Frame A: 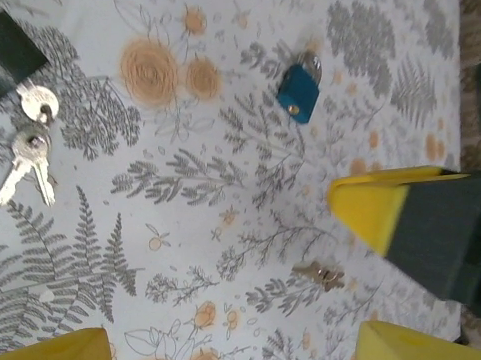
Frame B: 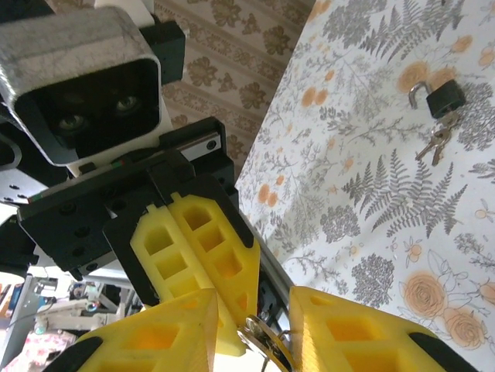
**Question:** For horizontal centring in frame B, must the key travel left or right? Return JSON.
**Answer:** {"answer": "left"}

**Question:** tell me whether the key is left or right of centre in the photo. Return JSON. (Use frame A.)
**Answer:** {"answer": "left"}

